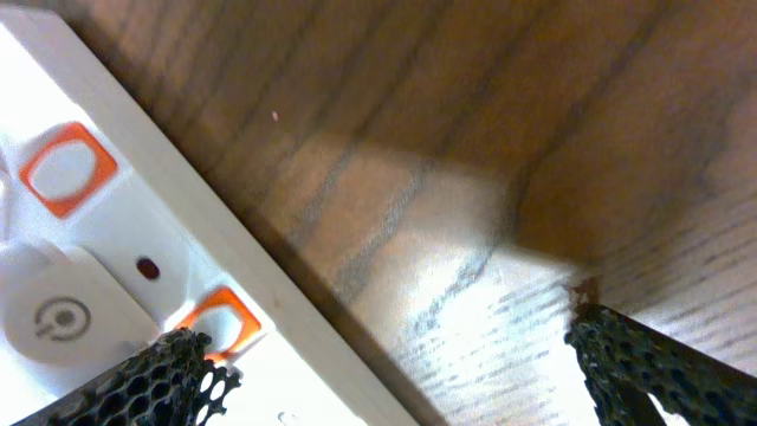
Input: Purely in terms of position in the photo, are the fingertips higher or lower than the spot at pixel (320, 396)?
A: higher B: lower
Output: A
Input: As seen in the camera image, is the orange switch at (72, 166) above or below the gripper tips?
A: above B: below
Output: A
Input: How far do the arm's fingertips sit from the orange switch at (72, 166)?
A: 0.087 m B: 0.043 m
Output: A
